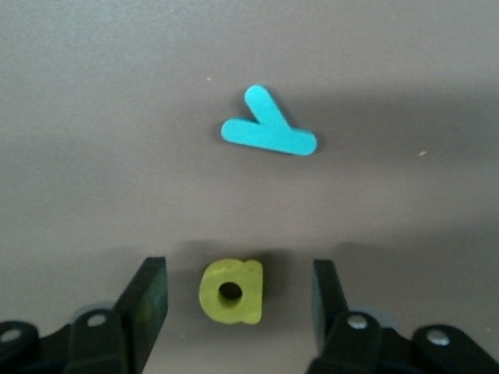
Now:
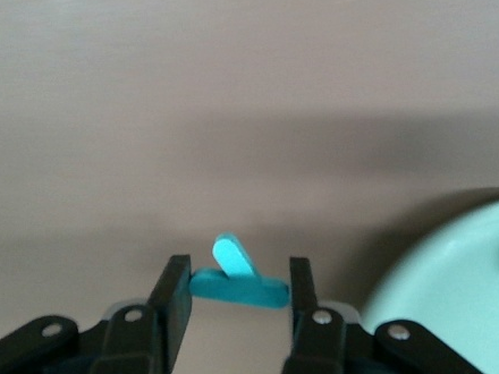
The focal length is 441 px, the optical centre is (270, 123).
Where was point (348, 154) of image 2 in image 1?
out of view
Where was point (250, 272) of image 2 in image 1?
moved
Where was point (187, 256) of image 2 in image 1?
on the gripper
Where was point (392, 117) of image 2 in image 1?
out of view
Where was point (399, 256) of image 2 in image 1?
out of view
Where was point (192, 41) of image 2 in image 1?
out of view
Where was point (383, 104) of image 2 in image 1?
out of view
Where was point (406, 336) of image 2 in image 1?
on the gripper
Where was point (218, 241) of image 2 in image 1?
moved
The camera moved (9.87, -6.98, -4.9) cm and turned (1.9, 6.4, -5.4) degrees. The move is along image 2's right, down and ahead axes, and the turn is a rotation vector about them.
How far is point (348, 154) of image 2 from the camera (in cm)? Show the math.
In image 1: out of view, so can't triangulate
Depth ≈ 21.8 cm
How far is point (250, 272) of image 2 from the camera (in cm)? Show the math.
In image 1: it moved, so can't triangulate
Depth ≈ 15.6 cm
